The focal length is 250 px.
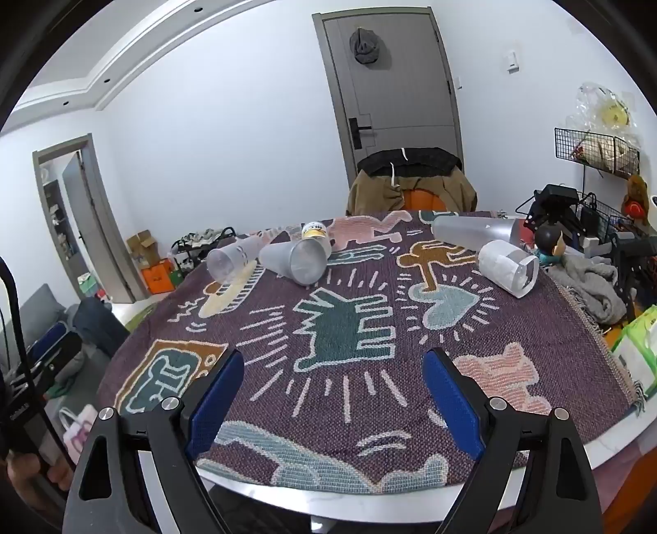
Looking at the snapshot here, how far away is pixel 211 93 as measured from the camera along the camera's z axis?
1.408 m

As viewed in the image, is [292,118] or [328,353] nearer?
[328,353]

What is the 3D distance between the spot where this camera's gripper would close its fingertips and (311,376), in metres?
0.178

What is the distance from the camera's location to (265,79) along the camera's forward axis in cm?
136.2

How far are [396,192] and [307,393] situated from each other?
3.476ft

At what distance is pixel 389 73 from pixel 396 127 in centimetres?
42.5

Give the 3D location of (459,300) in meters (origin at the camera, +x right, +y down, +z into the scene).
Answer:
(0.192, 0.028, 0.347)

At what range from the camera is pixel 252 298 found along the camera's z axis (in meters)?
0.470

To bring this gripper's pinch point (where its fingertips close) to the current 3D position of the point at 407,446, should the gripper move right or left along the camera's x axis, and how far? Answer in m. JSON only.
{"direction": "right", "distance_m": 0.068}

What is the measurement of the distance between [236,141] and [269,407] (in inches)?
77.54

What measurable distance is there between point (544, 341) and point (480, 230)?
0.252 metres

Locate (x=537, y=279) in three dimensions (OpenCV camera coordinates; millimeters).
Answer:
(347, -4, 326)

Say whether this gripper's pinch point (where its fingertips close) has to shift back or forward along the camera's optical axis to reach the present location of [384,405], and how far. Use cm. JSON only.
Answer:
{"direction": "forward", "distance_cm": 10.7}

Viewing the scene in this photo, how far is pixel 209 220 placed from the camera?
2.021 metres

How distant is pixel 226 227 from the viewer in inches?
80.38

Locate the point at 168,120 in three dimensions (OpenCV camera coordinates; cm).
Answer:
(-142.2, -140.5, 150.9)

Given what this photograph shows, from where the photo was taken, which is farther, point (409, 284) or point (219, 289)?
point (219, 289)

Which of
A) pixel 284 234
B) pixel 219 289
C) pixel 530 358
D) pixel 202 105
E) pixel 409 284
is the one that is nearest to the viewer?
pixel 530 358

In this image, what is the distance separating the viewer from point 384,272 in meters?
0.456

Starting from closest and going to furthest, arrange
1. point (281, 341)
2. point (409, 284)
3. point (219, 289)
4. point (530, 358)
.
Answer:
point (530, 358) → point (281, 341) → point (409, 284) → point (219, 289)

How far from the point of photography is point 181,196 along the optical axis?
1906 millimetres

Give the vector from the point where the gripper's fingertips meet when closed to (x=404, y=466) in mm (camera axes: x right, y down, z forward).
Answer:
(62, 127, 45)

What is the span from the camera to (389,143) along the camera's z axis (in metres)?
1.578

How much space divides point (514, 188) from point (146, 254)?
3081 mm

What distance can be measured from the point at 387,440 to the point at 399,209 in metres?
1.116

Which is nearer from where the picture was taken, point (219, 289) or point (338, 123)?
point (219, 289)

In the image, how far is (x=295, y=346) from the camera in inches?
13.29
